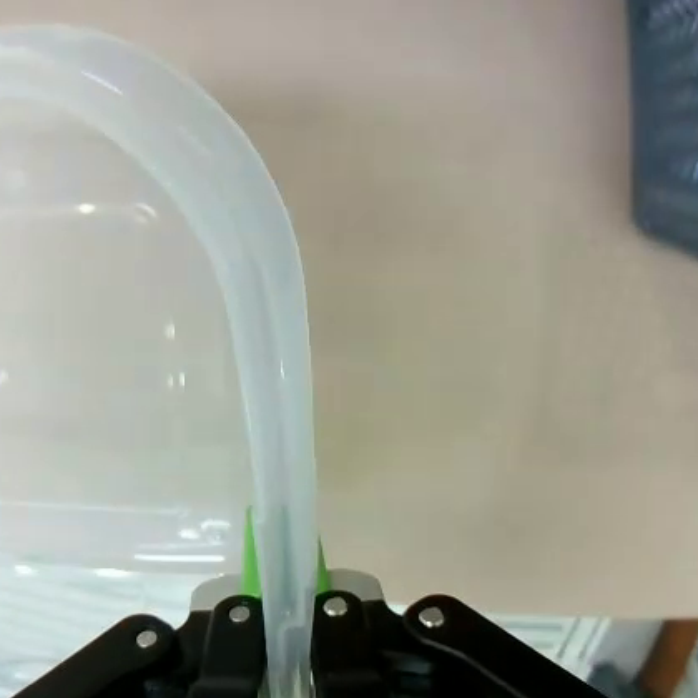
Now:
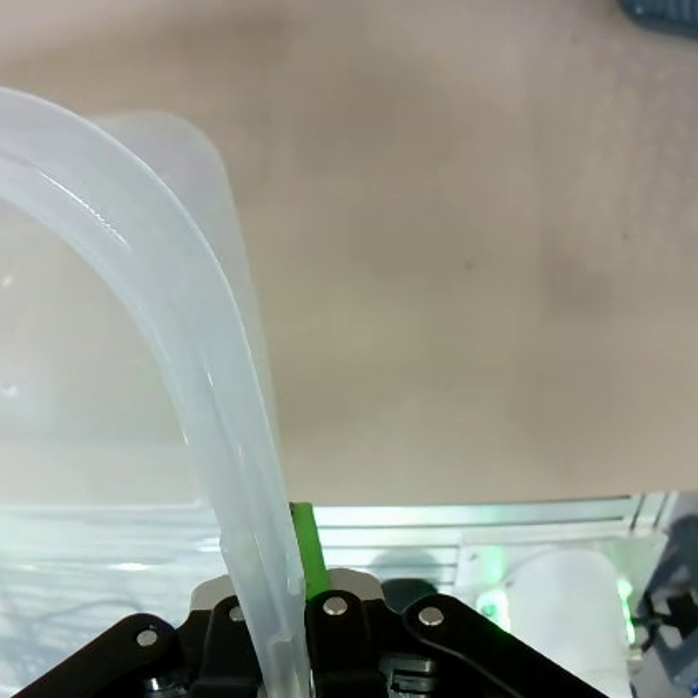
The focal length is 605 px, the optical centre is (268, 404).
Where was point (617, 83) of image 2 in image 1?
[617, 279]
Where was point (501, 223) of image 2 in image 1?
[505, 378]
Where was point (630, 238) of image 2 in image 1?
[604, 403]
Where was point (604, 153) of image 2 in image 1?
[595, 333]
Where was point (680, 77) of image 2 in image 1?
[667, 278]
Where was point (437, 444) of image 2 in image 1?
[416, 554]
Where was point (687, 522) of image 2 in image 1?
[603, 669]
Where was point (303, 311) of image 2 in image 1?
[331, 424]
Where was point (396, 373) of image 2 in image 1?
[395, 488]
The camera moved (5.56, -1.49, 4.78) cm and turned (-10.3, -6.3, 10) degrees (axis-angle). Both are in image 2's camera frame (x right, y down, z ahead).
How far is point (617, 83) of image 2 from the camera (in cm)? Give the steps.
Same point in image 1: (617, 279)
Lens distortion: too large to triangulate
Estimated depth ≈ 21.9 cm
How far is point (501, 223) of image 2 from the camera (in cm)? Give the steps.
Same point in image 1: (505, 378)
Lens distortion: too large to triangulate
Estimated depth ≈ 26.8 cm
